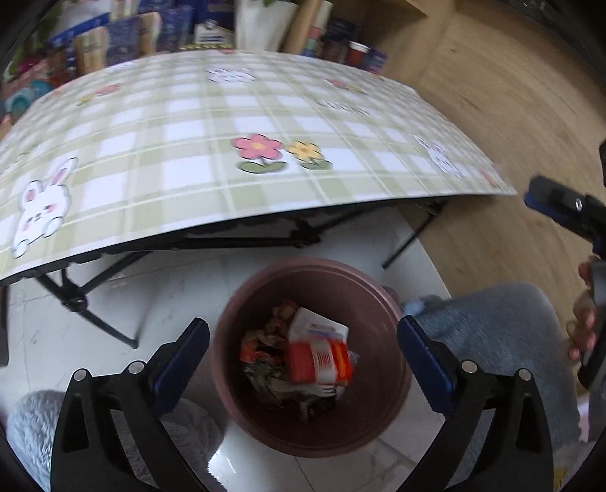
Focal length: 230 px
Q1. How far away from the viewer does the surface at x=256, y=361 sit?
A1. Looks like 28.6 centimeters.

Q2. the depth at the surface at x=233, y=304?
A2. 25.6 centimeters from the camera.

Q3. How much depth separates the surface at x=243, y=190 from the surface at x=385, y=425?
A3. Close to 6.9 centimeters.

Q4. What distance is there between the surface at x=227, y=244 and the surface at x=243, y=190?
A4. Around 14.5 centimeters.

Q5. How far is it from the surface at x=385, y=425 over to the surface at x=256, y=361?
A5. It's about 19.1 centimeters.

Q6. Looking at this photo, what's the depth of the surface at x=142, y=136?
A6. I'd say 15.2 centimeters.

Q7. I'm trying to tell which is farther from the camera, the surface at x=227, y=244 or the surface at x=174, y=296.
A7. It would be the surface at x=174, y=296.

